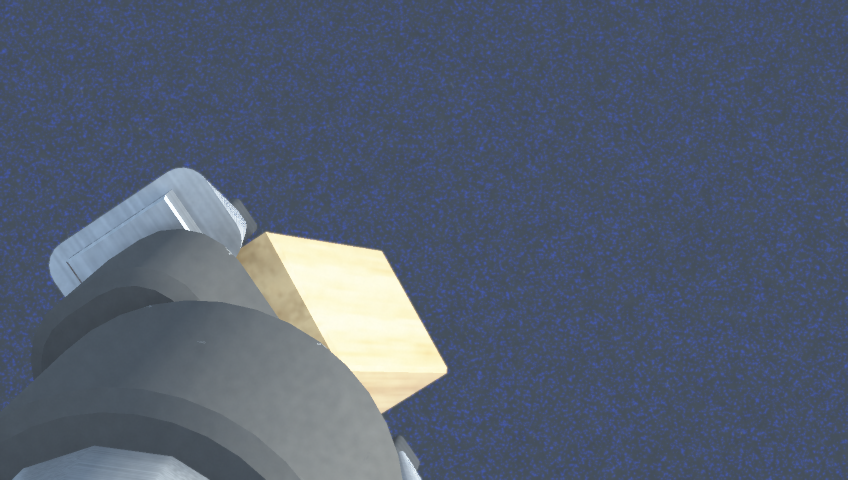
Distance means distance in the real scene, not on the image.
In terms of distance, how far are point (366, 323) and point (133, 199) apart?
7.6 cm

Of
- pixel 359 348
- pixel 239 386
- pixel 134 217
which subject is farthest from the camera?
pixel 359 348

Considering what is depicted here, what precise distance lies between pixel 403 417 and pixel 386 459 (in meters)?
1.531

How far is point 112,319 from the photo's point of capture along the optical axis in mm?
405

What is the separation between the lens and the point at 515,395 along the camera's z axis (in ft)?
6.355

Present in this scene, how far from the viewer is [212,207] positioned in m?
0.445

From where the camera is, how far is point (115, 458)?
34.8 cm

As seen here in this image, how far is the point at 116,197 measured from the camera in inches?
81.34

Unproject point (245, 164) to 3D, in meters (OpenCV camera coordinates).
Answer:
(-0.157, -0.066, 2.090)

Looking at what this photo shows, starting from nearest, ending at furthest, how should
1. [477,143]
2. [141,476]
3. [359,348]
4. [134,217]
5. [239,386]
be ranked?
[141,476]
[239,386]
[134,217]
[359,348]
[477,143]

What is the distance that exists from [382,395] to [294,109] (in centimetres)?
161.6

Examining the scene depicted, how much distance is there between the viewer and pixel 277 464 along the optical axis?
0.351 metres

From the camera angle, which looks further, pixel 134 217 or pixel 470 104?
pixel 470 104

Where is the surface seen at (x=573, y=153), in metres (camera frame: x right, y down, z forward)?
(0.132, -0.076, 2.098)

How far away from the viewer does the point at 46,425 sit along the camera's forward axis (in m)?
0.353

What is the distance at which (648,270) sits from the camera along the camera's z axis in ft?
6.618

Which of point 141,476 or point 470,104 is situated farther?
point 470,104

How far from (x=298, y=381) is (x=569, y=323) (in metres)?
1.609

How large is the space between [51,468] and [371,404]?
0.070m

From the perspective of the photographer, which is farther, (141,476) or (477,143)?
(477,143)

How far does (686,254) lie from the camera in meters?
2.028

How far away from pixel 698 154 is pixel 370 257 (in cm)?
158.5

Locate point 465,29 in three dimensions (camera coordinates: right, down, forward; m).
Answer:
(0.038, -0.194, 2.191)
